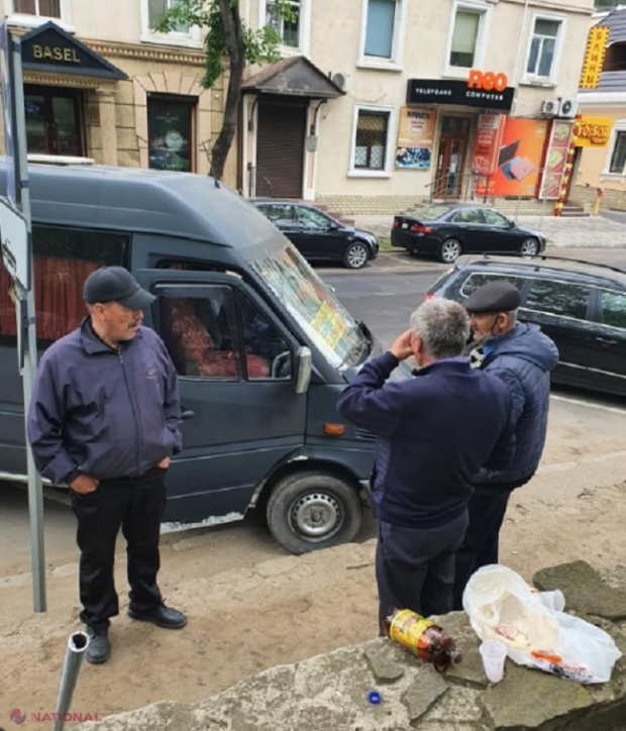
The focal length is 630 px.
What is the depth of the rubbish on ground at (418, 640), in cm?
215.4
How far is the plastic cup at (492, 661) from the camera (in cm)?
207.8
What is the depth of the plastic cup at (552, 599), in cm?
250.2
